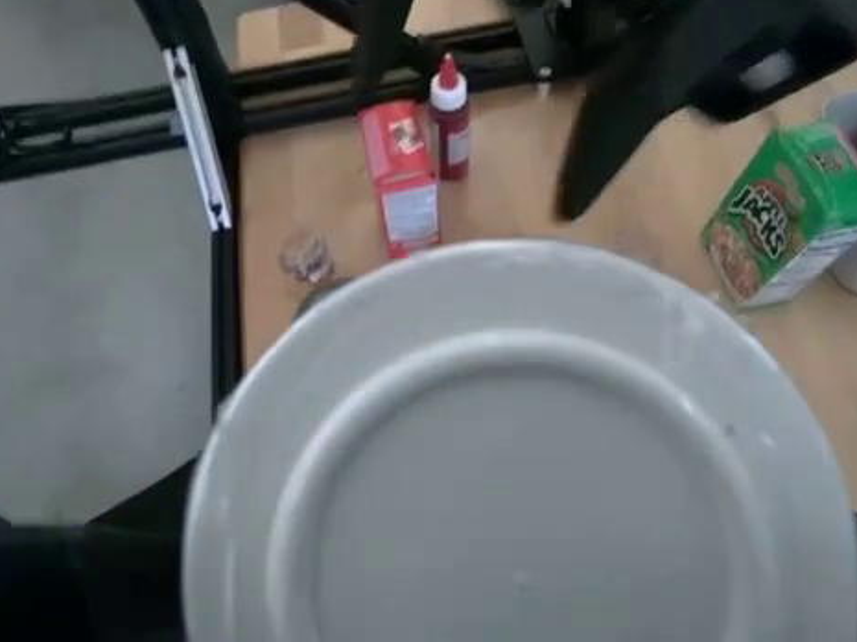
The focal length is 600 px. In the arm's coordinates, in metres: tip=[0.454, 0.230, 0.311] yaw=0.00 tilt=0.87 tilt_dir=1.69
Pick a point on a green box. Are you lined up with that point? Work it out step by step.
Green box: at (782, 207)
Going straight down, the gripper lands at: (449, 408)
Gap right in the picture ≈ 0.208 m
Gap up in the picture ≈ 0.203 m
Picture right, in the arm's axes = (cos(yaw), sin(yaw)) = (cos(0.00), sin(0.00)) = (1.000, 0.000)
Picture up, in the arm's axes = (-sin(yaw), cos(yaw)) = (0.000, 1.000)
Move = gap right × picture right + gap up × picture up = 0.208 × (1.000, 0.000) + 0.203 × (0.000, 1.000) = (0.208, 0.203) m
New position = tip + move = (0.454, 0.230) + (0.208, 0.203) = (0.662, 0.433) m
Length of the move = √(0.208² + 0.203²) = 0.291 m
Lined up (within 0.02 m)? 0.291 ≥ 0.02, so no
